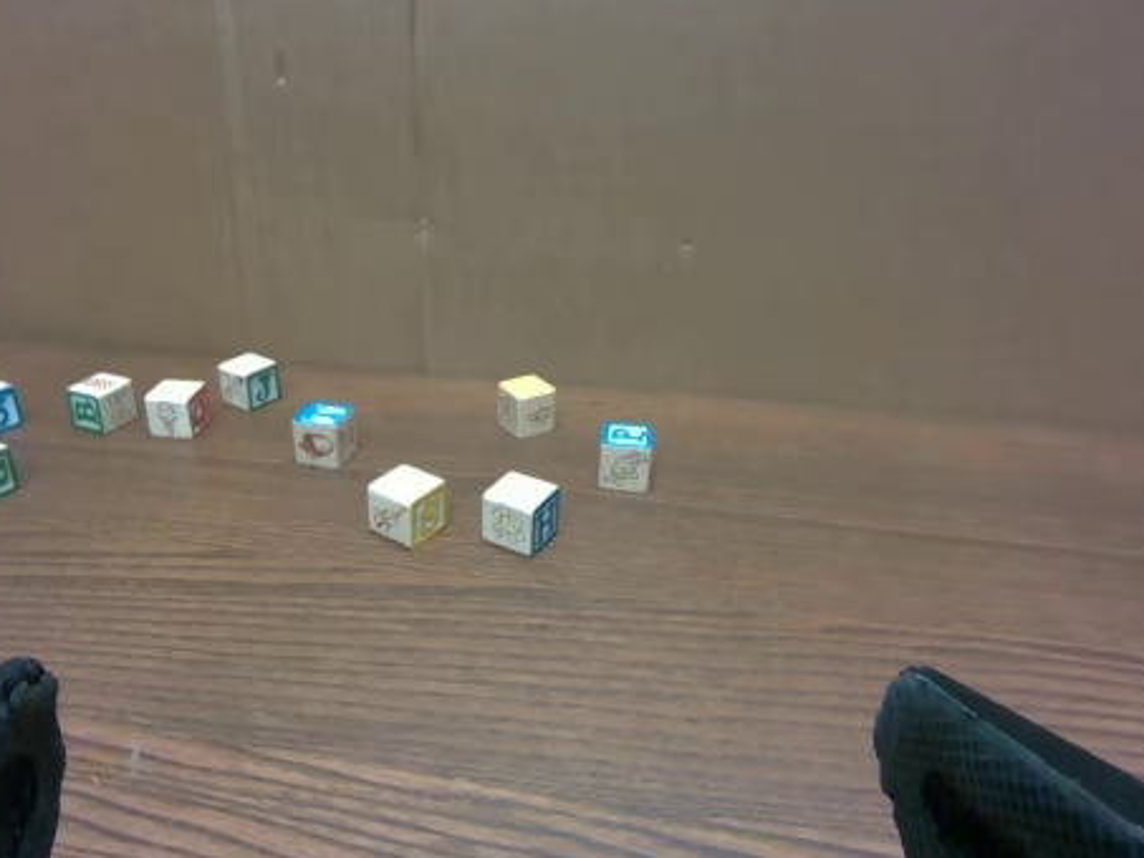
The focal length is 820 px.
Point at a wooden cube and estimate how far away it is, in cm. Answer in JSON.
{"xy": [407, 505], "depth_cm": 43.0}
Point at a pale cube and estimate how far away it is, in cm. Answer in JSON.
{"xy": [627, 435], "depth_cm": 49.6}
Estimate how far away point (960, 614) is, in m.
0.399
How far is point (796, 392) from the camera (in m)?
0.602
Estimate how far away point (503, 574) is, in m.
0.424
